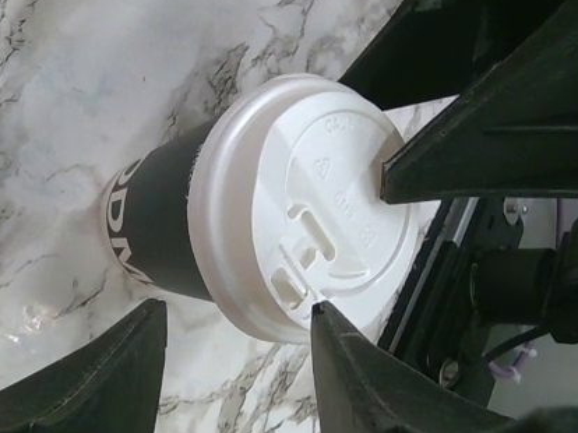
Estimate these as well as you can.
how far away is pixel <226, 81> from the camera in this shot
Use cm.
30.9 cm.
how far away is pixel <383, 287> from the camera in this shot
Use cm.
19.4 cm.
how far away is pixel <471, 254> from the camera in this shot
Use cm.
46.6 cm.
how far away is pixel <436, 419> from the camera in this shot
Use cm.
7.0 cm.
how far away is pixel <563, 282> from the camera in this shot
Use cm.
38.4 cm.
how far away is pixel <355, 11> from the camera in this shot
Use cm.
39.5 cm.
